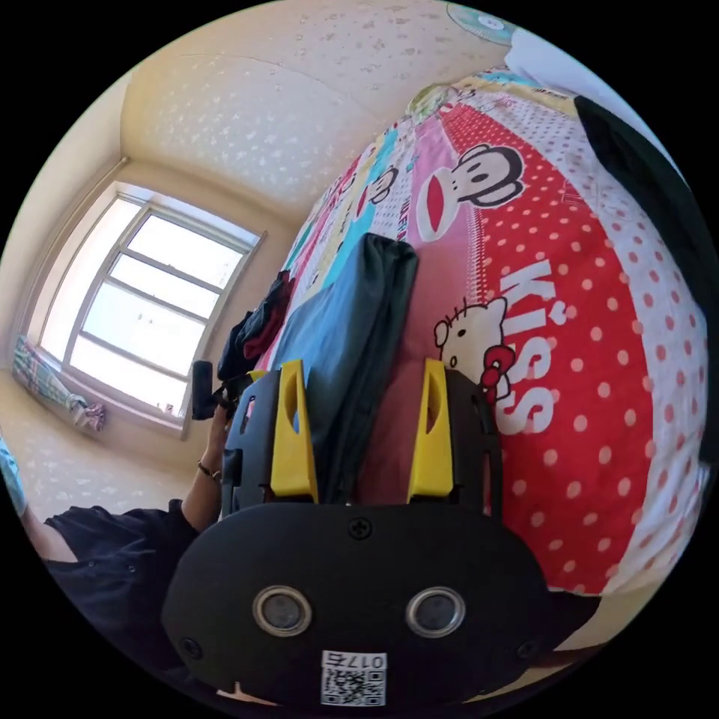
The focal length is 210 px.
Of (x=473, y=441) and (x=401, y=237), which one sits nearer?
(x=473, y=441)

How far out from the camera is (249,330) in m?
0.62

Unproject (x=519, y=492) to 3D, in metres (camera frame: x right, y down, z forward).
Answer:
(0.073, 0.057, 0.068)

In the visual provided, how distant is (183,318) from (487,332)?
1856 mm

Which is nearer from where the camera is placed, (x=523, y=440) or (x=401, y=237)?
(x=523, y=440)

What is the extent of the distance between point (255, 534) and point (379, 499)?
10.9 cm

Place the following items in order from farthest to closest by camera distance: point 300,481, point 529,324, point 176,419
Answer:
point 176,419
point 529,324
point 300,481

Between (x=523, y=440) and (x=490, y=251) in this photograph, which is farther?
(x=490, y=251)

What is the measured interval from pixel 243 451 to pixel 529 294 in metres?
0.16

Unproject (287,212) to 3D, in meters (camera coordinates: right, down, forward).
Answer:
(-0.593, -1.298, 1.415)

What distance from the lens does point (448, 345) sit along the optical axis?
128 mm

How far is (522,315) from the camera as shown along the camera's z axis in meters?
0.09

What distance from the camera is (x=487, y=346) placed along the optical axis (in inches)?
4.14

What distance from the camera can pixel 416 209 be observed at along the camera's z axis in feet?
0.77

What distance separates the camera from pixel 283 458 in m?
0.07

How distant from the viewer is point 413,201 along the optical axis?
25.0cm

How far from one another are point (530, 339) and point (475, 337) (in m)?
0.03

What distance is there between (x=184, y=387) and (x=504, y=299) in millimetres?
1749

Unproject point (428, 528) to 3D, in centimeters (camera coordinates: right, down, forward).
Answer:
(1.8, 4.2, 4.3)

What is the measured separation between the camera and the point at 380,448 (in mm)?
143

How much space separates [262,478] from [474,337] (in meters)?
0.13

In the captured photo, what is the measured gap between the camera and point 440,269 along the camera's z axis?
15.8cm

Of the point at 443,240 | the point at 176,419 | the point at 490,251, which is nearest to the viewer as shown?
the point at 490,251
